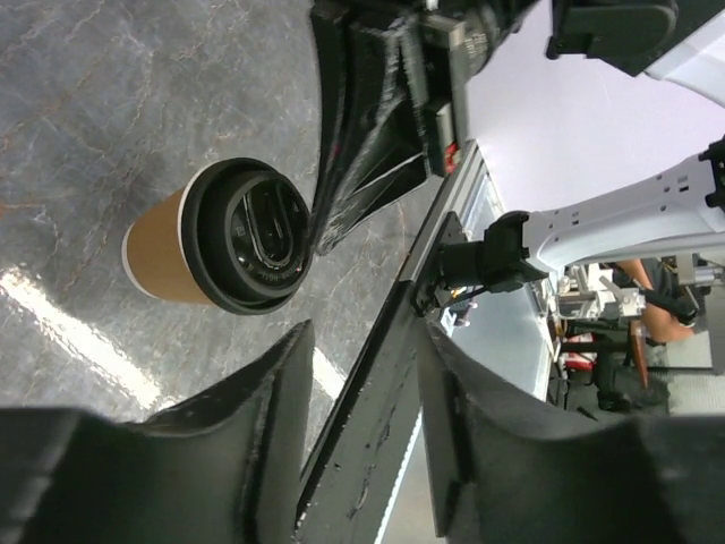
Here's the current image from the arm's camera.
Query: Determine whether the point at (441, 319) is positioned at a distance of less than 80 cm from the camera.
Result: yes
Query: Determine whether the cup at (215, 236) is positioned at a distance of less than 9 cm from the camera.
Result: no
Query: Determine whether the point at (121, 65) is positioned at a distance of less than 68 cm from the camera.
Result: yes
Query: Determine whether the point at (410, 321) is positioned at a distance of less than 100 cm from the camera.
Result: yes
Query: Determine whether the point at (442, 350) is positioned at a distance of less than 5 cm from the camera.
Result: no
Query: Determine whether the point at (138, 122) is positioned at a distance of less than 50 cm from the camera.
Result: yes
